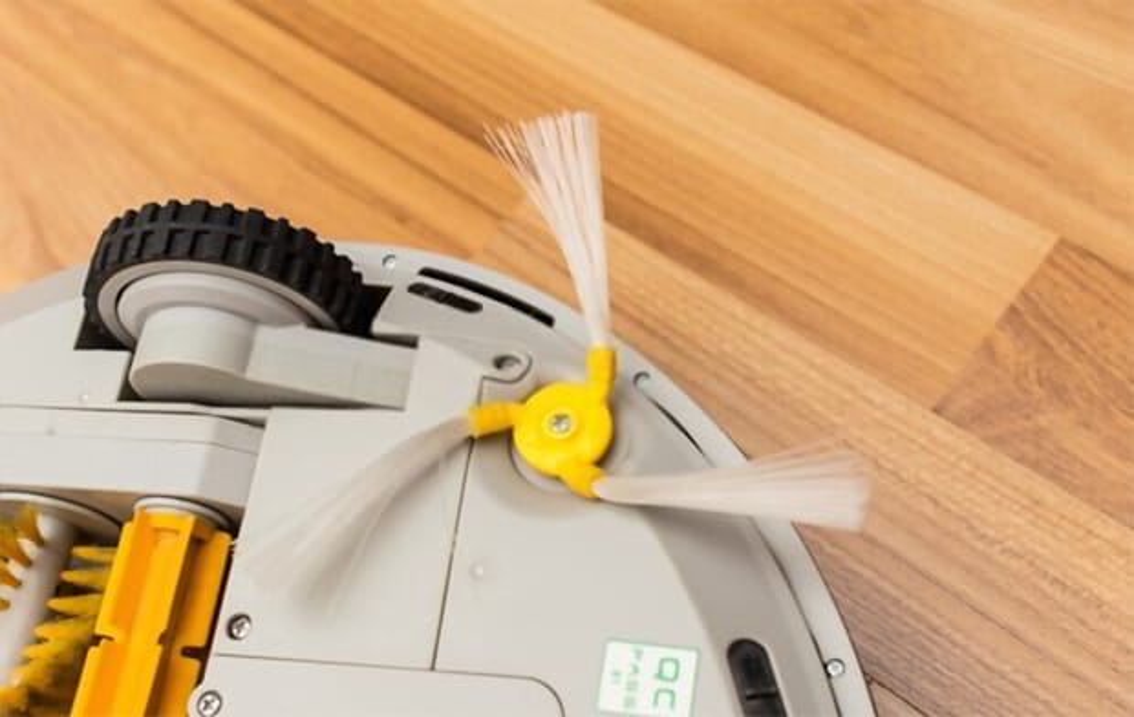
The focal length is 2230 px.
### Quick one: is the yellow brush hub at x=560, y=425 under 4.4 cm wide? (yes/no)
yes

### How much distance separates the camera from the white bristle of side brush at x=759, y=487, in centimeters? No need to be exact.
The depth is 52 cm.

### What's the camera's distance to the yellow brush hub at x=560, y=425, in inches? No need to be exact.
21 in from the camera.

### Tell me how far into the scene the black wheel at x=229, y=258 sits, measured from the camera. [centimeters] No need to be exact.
About 54 cm from the camera.

